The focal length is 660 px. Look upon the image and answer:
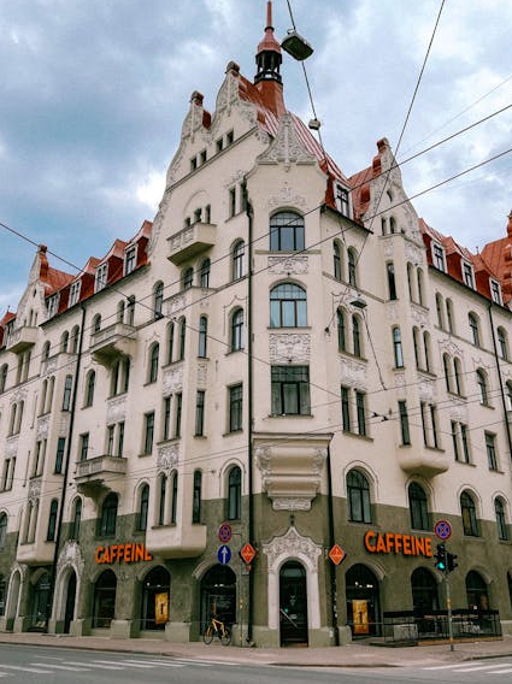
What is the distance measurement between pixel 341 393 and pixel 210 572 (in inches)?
371

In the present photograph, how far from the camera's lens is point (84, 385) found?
3960cm

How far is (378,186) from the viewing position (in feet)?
116

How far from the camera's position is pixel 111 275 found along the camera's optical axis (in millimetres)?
41743

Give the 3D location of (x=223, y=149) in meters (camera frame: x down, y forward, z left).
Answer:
(-10.15, 34.61, 1.72)

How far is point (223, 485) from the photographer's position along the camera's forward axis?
28396 millimetres

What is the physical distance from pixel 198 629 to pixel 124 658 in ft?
22.7

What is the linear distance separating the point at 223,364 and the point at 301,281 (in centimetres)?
522

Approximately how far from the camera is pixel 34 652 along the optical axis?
23.3 meters

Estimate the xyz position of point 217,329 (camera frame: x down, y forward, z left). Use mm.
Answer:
(-610, 31403, 1831)

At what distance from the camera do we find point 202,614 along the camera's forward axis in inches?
1093

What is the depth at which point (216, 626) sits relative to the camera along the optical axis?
26.6 m

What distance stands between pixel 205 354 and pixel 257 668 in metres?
16.4

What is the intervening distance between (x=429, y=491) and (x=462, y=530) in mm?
2963

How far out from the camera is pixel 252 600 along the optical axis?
83.0ft

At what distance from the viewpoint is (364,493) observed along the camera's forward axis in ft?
94.4

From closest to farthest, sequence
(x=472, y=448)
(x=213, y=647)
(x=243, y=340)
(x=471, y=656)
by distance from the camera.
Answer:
1. (x=471, y=656)
2. (x=213, y=647)
3. (x=243, y=340)
4. (x=472, y=448)

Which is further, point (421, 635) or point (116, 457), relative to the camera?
point (116, 457)

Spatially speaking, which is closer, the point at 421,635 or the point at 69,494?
the point at 421,635

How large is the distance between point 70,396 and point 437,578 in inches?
914

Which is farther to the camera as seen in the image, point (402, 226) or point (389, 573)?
point (402, 226)

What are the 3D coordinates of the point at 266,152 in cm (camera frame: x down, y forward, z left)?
(-924, 3187, -53)

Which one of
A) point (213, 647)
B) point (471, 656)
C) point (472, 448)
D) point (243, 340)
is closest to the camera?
point (471, 656)
